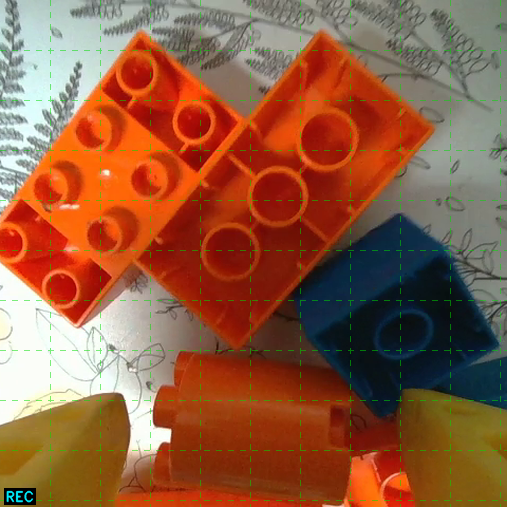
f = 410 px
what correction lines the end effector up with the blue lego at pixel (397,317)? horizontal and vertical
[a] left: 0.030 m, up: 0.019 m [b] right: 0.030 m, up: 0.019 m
b
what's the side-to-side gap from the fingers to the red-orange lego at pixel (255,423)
left: 0.002 m
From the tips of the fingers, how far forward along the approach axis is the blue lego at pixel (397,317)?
0.008 m
